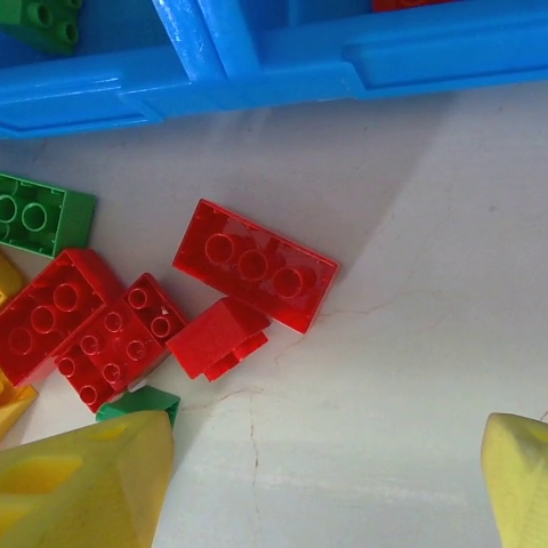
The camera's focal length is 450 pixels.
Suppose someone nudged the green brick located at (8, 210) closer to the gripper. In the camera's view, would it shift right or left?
right

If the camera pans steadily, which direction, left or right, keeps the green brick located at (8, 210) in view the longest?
left

